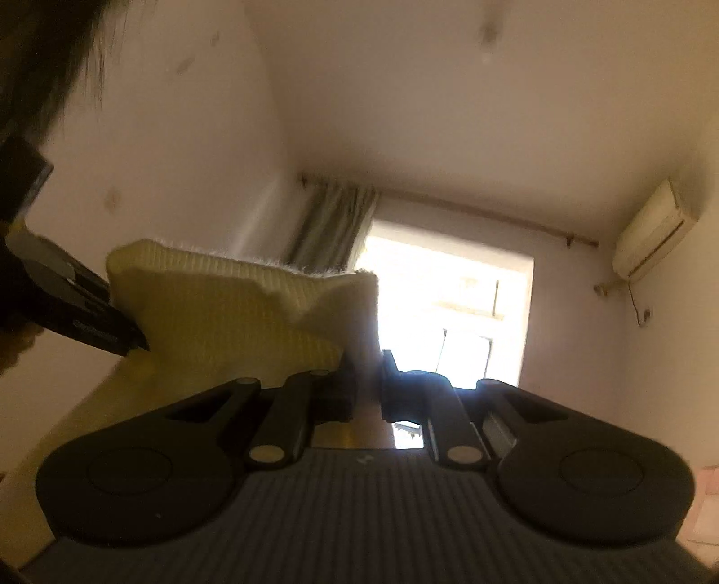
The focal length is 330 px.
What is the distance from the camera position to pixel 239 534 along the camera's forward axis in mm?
40

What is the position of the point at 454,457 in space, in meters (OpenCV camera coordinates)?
(0.017, 0.031, 0.059)

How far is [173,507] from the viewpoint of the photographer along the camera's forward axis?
42mm

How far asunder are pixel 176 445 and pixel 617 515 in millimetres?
86

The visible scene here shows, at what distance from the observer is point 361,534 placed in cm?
4.3

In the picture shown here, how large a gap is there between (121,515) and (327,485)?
0.039 m

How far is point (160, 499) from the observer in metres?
0.043

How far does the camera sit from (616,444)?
5.4 cm

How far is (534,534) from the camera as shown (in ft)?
0.127

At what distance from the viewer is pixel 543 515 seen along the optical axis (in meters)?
0.042

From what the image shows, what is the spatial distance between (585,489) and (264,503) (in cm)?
5.8

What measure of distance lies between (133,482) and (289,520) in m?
0.031

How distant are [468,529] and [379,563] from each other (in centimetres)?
1.5

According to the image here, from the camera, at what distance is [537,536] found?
1.51 inches

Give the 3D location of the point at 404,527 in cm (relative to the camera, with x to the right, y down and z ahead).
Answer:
(0.6, 3.6, 4.4)

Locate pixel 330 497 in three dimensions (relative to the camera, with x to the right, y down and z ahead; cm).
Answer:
(-0.6, 3.4, 5.0)

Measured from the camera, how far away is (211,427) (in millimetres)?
64

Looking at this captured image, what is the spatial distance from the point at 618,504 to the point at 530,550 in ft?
0.066
